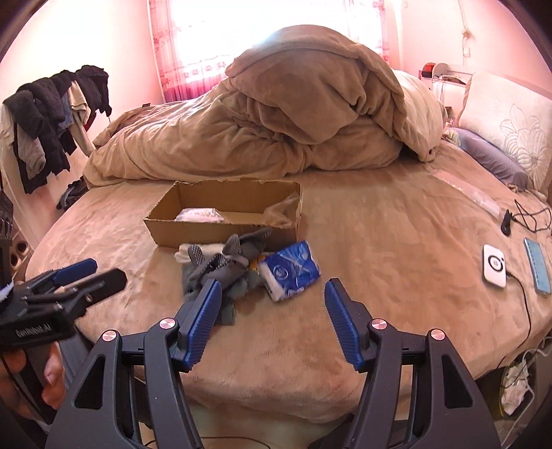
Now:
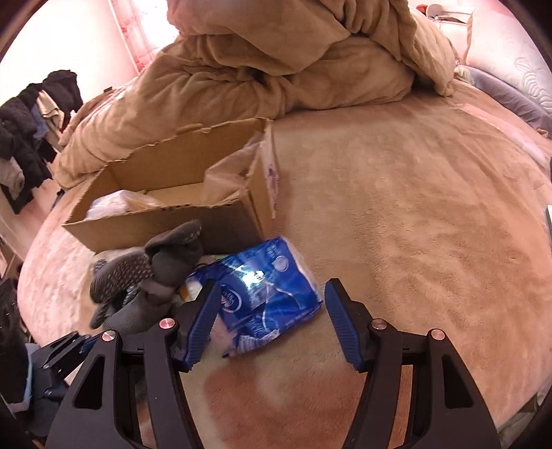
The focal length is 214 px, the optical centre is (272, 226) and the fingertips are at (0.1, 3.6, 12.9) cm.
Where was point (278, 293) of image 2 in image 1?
[303, 270]
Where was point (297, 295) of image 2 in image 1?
[310, 271]
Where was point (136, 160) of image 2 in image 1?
[203, 188]
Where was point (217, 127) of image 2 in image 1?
[269, 182]
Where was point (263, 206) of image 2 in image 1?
[297, 231]
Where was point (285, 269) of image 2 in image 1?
[306, 258]
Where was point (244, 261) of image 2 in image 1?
[289, 254]
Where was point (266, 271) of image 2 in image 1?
[298, 259]
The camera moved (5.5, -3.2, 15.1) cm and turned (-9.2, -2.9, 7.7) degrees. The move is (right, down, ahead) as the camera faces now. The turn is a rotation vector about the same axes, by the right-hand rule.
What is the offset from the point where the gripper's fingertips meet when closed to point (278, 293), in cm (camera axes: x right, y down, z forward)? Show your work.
Match in image 1: (303, 270)
Lens distortion: small
With the camera's turn undone = (303, 270) rotated by (9.2, 2.9, -7.7) degrees = (317, 230)
Parallax in y = 230 − 293 = -63 px
Pixels from centre = 230 − 226 = 4 px
Depth = (focal length × move down − pixels from centre × move ahead) ÷ parallax = (214 × (-3.2) − 4 × 15.1) ÷ (-63) = (-684.8 − 60.4) ÷ (-63) = -745.2 ÷ (-63) = 11.8 cm
Right of the camera = (x − centre x) × depth ÷ focal length = (278 − 272) × 11.8 ÷ 214 = 0.3 cm
Down from the camera = (y − centre y) × depth ÷ focal length = (293 − 226) × 11.8 ÷ 214 = 3.7 cm
From the fingertips = (right, down, depth) − fingertips = (0.3, 3.7, 11.8) − (0.1, 3.6, 12.9) = (0.2, 0.1, -1.1) cm
Is that point where the fingertips would close? yes
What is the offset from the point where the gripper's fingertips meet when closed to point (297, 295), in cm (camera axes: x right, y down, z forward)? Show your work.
Match in image 1: (310, 271)
Lens distortion: small
With the camera's turn undone = (310, 271) rotated by (9.2, 2.9, -7.7) degrees = (324, 230)
Parallax in y = 230 − 295 = -65 px
Pixels from centre = 230 − 226 = 4 px
Depth = (focal length × move down − pixels from centre × move ahead) ÷ parallax = (214 × (-3.2) − 4 × 15.1) ÷ (-65) = (-684.8 − 60.4) ÷ (-65) = -745.2 ÷ (-65) = 11.5 cm
Right of the camera = (x − centre x) × depth ÷ focal length = (297 − 272) × 11.5 ÷ 214 = 1.3 cm
Down from the camera = (y − centre y) × depth ÷ focal length = (295 − 226) × 11.5 ÷ 214 = 3.7 cm
From the fingertips = (right, down, depth) − fingertips = (1.3, 3.7, 11.5) − (0.1, 3.6, 12.9) = (1.2, 0.1, -1.4) cm
Is that point where the fingertips would close? yes
